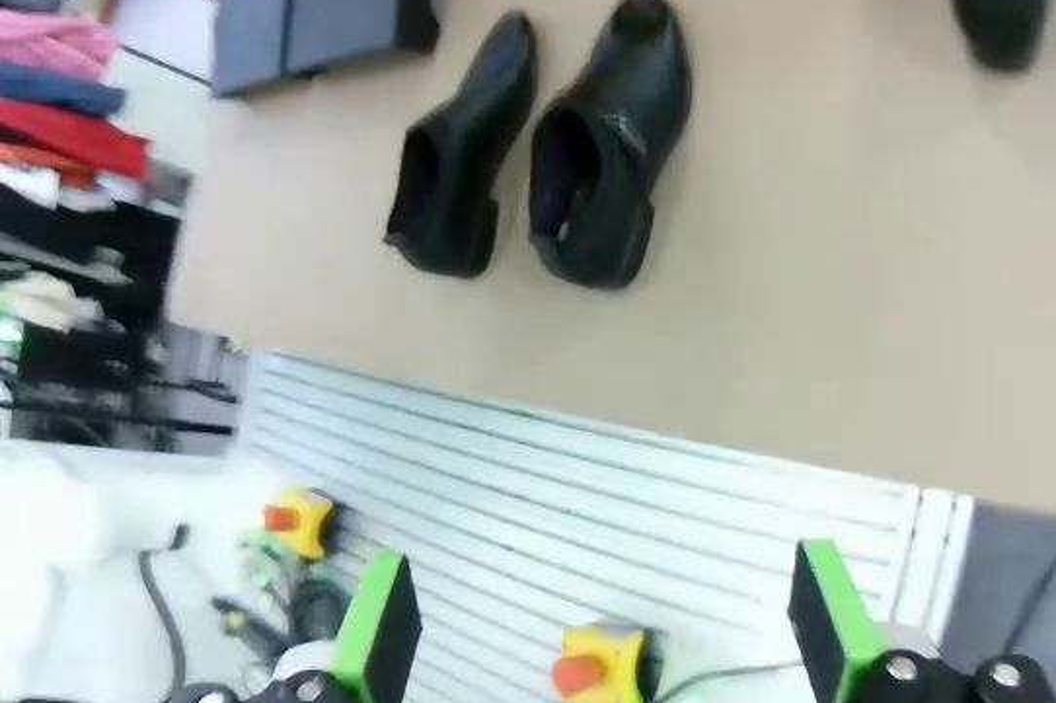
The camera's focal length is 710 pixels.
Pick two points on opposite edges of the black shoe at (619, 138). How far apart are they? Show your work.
Real size ≈ 10.0 cm
Edge pixels: (544, 115), (667, 153)
Size in pixels = sqrt((667 - 544)^2 + (153 - 115)^2) = 129 px
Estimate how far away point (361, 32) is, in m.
0.708
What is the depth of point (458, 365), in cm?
65.3
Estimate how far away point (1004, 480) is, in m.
0.400
